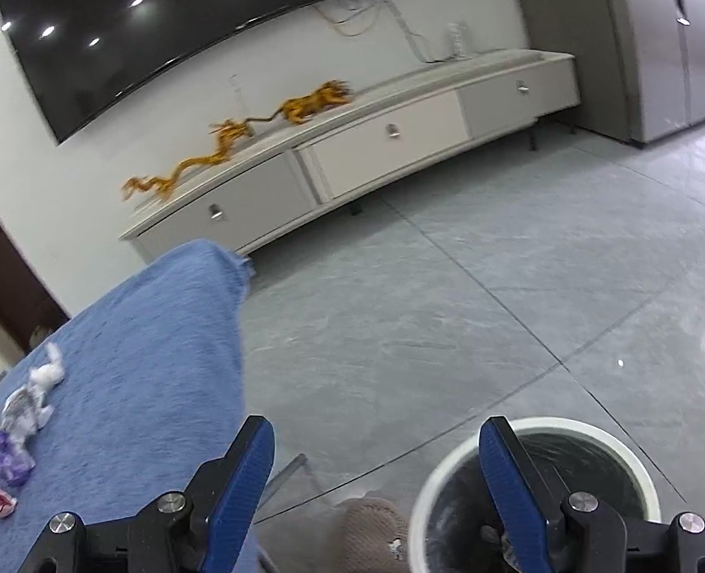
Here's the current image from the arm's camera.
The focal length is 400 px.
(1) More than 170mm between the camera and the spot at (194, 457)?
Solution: yes
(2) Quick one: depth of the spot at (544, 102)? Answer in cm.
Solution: 135.2cm
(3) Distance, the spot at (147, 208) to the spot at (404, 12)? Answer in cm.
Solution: 122.5cm
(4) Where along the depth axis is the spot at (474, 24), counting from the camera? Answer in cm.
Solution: 140.0cm
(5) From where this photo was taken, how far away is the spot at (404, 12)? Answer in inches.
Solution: 51.7in
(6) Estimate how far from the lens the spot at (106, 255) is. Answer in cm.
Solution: 143.8cm
